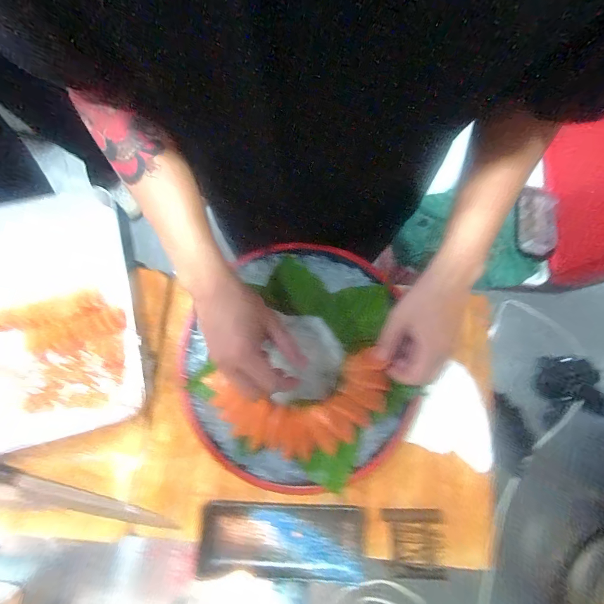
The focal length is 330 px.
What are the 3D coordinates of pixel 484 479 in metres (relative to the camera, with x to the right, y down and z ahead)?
(0.261, 0.255, 0.466)

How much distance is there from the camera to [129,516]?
43.7 centimetres

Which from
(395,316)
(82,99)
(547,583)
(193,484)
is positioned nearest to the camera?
(82,99)

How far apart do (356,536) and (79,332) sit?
0.47 m

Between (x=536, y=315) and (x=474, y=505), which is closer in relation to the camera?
(x=474, y=505)

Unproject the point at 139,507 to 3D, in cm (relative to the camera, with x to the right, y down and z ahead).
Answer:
(-21.9, 27.7, 44.0)

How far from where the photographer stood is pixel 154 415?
465mm

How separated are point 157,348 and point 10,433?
0.19 m

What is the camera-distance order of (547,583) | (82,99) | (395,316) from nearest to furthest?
(82,99)
(395,316)
(547,583)

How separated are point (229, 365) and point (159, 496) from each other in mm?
272

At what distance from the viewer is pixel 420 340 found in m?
0.37

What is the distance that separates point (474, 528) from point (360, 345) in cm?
29.7

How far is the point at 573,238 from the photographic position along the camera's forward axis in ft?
2.84

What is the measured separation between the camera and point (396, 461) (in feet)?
1.55

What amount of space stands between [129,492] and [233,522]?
0.15 m

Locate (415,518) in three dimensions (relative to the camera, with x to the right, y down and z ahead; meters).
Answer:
(0.156, 0.297, 0.446)

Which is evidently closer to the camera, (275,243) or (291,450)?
(291,450)

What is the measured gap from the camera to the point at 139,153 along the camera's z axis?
308 mm

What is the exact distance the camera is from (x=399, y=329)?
15.17 inches

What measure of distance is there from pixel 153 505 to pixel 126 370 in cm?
19.0

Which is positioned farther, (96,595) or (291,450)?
(96,595)

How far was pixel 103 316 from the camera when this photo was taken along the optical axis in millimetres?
466

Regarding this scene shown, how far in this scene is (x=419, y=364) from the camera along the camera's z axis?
37.7cm
